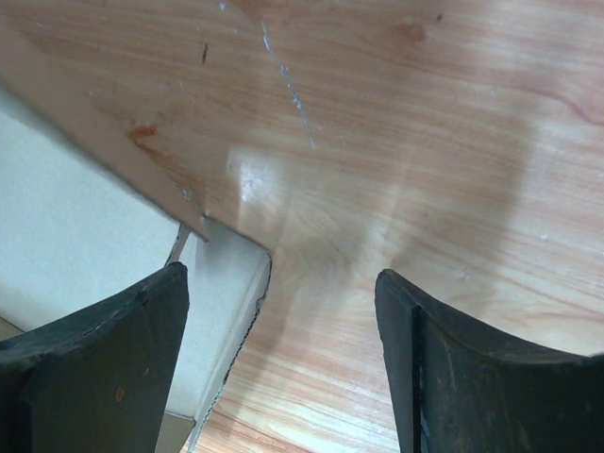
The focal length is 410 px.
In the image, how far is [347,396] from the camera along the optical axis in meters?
0.18

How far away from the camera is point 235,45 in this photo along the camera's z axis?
14.0cm

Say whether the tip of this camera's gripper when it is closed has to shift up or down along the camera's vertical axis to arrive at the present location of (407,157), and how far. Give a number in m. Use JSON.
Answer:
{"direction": "up", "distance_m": 0.041}

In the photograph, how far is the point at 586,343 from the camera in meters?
0.14

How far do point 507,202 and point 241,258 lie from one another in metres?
0.10

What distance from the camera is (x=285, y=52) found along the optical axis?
0.446 feet

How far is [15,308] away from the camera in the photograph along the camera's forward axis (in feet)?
0.75

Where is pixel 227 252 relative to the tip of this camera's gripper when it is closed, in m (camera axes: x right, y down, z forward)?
(-0.024, -0.006, 0.023)

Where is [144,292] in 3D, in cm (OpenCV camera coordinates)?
(-4.4, 1.8, 11.2)

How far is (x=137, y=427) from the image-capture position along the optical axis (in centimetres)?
10.2

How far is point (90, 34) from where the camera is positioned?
0.506 ft

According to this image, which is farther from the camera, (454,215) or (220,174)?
(220,174)

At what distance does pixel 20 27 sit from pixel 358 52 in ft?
0.46

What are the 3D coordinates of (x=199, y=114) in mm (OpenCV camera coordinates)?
(-39, -43, 153)

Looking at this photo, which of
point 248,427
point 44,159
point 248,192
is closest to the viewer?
point 248,192

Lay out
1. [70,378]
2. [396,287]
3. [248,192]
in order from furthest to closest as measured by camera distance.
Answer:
[248,192] > [396,287] > [70,378]

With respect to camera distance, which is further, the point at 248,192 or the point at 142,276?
the point at 142,276

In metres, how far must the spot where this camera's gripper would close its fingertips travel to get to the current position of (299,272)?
0.02

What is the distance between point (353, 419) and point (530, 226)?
11.6cm

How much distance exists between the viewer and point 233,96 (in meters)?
0.15

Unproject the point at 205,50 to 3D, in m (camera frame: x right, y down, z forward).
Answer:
(-0.035, -0.063, 0.144)

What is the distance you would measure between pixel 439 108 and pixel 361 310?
3.23 inches

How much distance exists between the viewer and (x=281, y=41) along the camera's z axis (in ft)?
0.44

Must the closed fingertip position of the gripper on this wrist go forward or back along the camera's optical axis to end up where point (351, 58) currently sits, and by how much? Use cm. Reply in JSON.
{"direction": "back", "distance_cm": 1.8}

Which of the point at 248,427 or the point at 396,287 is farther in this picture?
the point at 248,427

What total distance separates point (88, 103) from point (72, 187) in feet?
0.13

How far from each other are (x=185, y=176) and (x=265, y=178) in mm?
35
